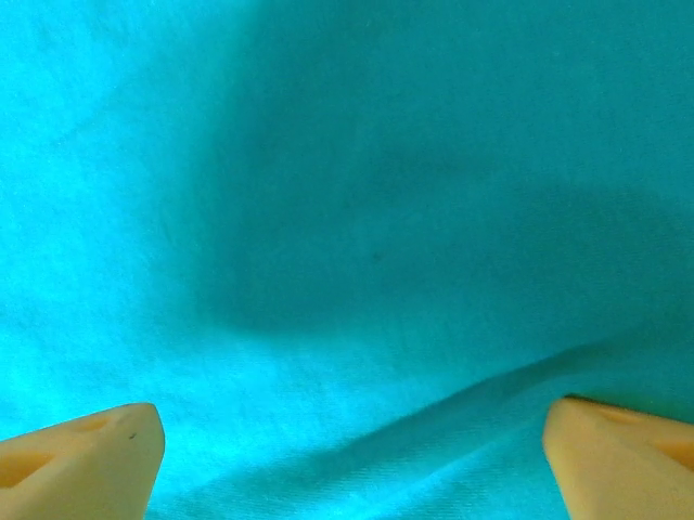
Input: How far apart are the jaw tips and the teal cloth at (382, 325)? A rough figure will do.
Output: 0.02 m in a straight line.
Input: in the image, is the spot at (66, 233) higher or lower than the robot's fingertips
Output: In the image, the spot at (66, 233) appears higher than the robot's fingertips.
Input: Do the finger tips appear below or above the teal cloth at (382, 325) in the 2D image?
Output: The finger tips appear below the teal cloth at (382, 325) in the 2D image.
